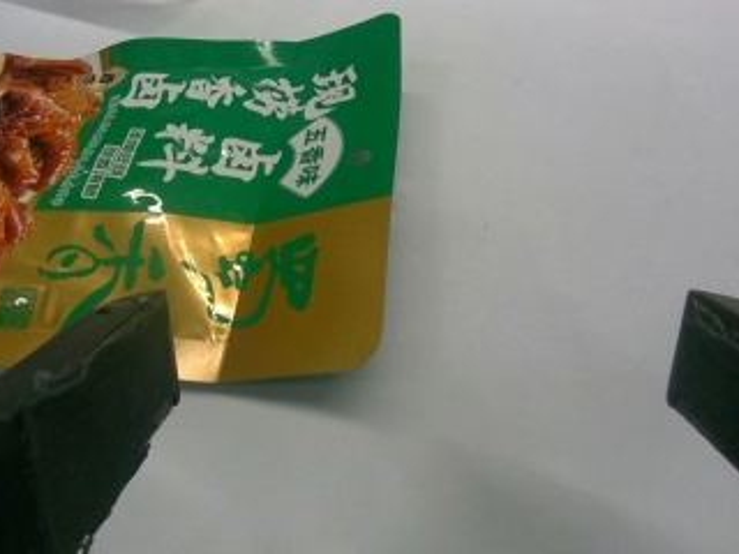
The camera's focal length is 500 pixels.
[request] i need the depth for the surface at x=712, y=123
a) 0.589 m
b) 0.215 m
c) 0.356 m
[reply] b
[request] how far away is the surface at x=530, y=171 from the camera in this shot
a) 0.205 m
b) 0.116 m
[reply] a
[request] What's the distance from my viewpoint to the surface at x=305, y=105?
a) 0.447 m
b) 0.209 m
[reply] b
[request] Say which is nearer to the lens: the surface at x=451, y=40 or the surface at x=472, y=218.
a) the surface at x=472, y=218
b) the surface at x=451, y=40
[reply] a
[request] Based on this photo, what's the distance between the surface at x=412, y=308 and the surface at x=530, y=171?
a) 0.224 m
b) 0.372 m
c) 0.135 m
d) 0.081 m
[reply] d
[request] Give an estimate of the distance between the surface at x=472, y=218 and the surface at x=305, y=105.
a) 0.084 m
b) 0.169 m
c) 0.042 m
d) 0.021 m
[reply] a
